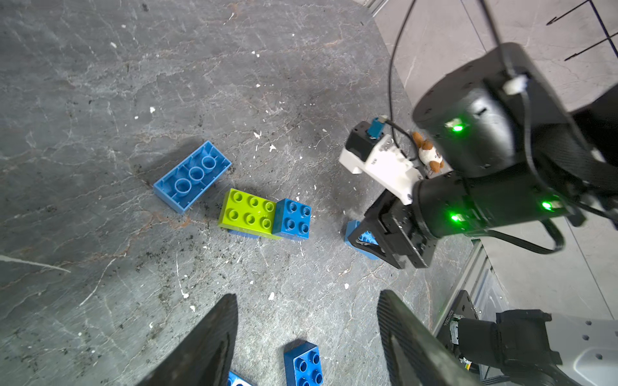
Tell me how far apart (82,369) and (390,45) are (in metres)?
0.840

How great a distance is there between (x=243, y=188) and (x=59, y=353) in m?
0.172

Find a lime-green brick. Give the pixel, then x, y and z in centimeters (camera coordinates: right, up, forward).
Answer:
[248, 212], at (-5.6, -2.4, 20.4)

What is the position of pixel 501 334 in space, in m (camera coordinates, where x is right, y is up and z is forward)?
(0.294, -0.212, 0.327)

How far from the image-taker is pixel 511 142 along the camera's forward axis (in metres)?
0.145

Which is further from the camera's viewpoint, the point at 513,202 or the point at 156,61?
the point at 156,61

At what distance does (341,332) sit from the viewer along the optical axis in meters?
0.270

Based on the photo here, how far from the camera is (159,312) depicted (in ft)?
0.579

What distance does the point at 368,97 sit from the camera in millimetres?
480

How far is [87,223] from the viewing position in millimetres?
167

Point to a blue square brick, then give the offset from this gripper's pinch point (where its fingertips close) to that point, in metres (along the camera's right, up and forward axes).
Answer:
[294,216], offset (-0.014, 0.021, 0.114)

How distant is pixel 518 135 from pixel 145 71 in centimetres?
32.9

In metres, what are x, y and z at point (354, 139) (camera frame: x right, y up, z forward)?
(0.050, 0.046, 0.232)

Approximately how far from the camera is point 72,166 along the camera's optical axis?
0.171m

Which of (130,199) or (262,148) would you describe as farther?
(262,148)

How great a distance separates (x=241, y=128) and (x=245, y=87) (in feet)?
0.202

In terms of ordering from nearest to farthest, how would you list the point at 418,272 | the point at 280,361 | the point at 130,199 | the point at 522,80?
the point at 522,80, the point at 130,199, the point at 280,361, the point at 418,272

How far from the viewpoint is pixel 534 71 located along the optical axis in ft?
0.417

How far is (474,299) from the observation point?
0.491m

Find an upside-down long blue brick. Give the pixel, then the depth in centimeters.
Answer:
(191, 174), 20.3 centimeters
